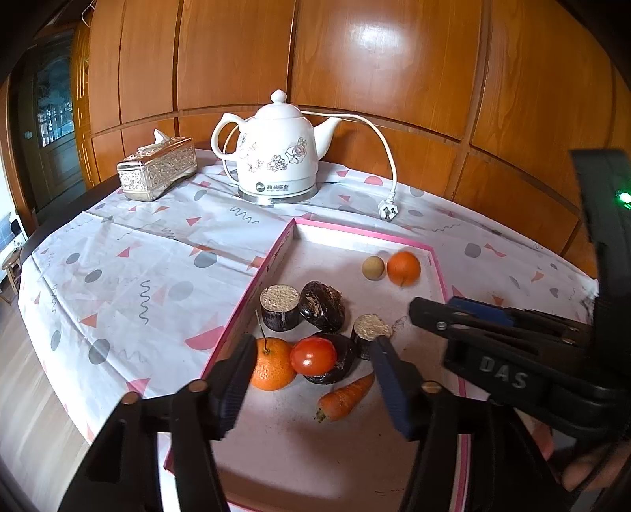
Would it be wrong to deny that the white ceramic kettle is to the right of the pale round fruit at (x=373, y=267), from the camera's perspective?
no

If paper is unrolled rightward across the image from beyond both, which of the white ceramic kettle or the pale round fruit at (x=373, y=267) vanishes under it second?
the pale round fruit

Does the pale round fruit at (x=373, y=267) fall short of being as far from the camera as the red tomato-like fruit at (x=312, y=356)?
no

